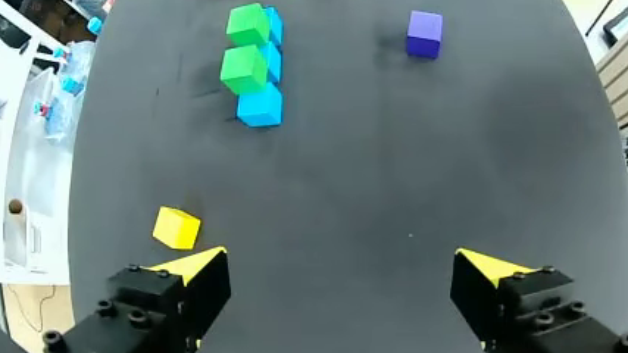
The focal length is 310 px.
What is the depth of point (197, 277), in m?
0.082
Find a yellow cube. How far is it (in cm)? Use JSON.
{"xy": [175, 228], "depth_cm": 23.9}
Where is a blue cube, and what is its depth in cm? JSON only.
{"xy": [258, 108], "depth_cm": 25.7}
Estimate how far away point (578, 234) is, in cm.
20.3
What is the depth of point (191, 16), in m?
0.354
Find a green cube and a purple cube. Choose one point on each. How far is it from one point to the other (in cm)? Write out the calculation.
Green cube: at (244, 63), depth ≈ 23.8 cm
Purple cube: at (424, 34), depth ≈ 25.0 cm
Offset in the image plane ≈ 15.3 cm
Depth offset = 25.0 - 23.8 = 1.2 cm
Straight-line distance = √(offset in the image plane² + depth offset²) = √(15.3² + 1.2²) = 15.3 cm
